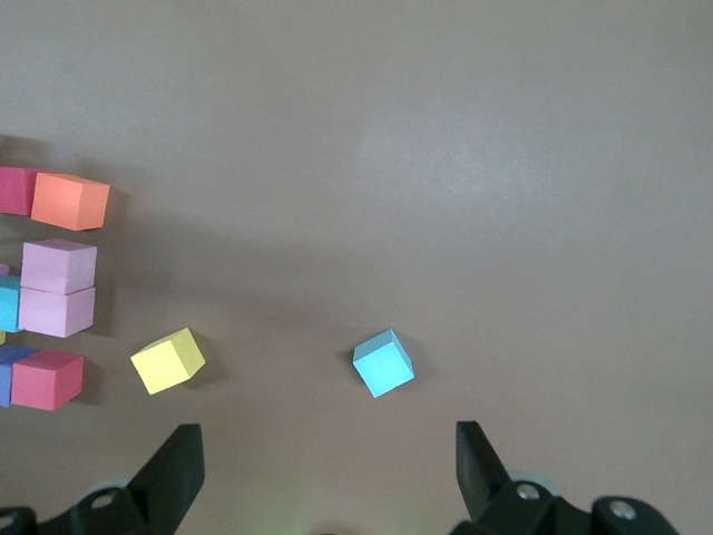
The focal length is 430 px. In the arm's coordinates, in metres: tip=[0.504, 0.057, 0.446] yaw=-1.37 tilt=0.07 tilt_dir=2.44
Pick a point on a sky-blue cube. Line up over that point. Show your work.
Sky-blue cube: at (382, 362)
Going straight down, the gripper lands at: (365, 261)
Gap right in the image ≈ 0.023 m
Gap up in the image ≈ -0.127 m
Image right, in the arm's axes = (cos(yaw), sin(yaw)) = (cos(-1.37), sin(-1.37)) = (0.199, -0.980)
Image up, in the arm's axes = (-sin(yaw), cos(yaw)) = (0.980, 0.199)
Move = gap right · image right + gap up · image up = 0.023 · (0.199, -0.980) + (-0.127) · (0.980, 0.199) = (-0.120, -0.048) m
Goal = tip + move = (0.504, 0.057) + (-0.120, -0.048) = (0.384, 0.009) m
Distance to move = √((-0.120)² + (-0.048)²) = 0.129 m
Lined up before moving (within 0.02 m)? 0.129 ≥ 0.02, so no
